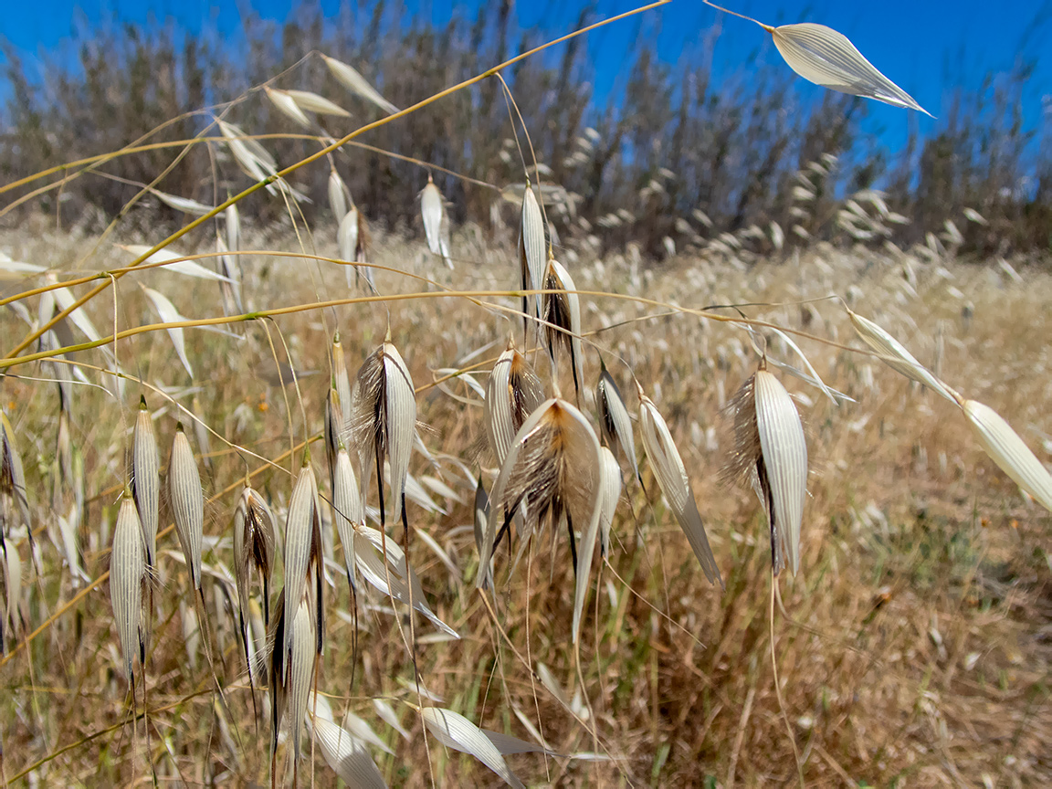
Input: Judging by the image, how wide do you think the white spikelet husk at (552, 484) is? In centimeters, please. Digits only.
Output: 1.1
Input: Give me a length estimate for the white spikelet husk at (552, 484). In centimeters, please. Digits only.
Output: 2.5
